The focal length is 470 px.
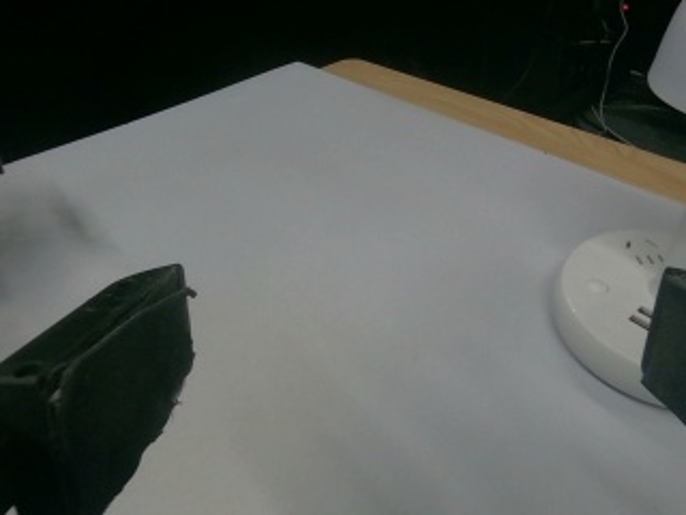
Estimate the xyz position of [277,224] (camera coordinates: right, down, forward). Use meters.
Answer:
(-0.052, -0.027, 0.378)

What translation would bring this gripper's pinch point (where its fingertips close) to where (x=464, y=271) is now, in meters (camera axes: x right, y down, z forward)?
(0.068, 0.001, 0.203)

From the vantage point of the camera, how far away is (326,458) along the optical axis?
8.98 inches

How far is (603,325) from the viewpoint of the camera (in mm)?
233

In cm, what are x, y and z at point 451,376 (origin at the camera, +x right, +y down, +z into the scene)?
(6.0, 6.6, 25.5)

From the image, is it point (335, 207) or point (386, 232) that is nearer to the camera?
point (386, 232)

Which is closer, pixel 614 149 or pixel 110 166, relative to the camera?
pixel 614 149

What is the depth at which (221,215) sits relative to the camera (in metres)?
0.394

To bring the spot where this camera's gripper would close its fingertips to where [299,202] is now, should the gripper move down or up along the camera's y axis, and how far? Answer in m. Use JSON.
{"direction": "up", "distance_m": 0.055}

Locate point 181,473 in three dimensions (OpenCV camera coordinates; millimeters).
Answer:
(-79, 106, 232)

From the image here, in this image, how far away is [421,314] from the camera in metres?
0.291

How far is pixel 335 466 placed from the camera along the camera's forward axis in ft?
0.737

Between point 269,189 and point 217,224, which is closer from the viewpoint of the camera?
point 217,224

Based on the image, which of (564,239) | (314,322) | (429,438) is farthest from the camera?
(564,239)

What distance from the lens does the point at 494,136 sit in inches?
17.57

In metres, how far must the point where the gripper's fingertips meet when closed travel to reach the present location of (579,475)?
0.162

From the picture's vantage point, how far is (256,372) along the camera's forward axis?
0.272 m

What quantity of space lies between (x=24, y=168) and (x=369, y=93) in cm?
37.8

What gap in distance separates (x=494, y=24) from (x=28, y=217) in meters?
1.479

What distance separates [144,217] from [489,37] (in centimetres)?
142.6

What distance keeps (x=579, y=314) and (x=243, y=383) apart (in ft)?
0.618

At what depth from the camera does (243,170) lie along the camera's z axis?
1.460 feet

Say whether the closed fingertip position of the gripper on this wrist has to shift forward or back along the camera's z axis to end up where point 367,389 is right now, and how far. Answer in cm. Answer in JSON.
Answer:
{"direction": "forward", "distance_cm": 14.3}

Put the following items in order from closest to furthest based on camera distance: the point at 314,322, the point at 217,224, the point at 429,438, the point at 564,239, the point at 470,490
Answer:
the point at 470,490, the point at 429,438, the point at 314,322, the point at 564,239, the point at 217,224

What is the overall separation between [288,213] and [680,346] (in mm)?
331

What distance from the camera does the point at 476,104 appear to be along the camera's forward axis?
54.3 centimetres

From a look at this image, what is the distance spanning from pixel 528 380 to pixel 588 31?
5.919ft
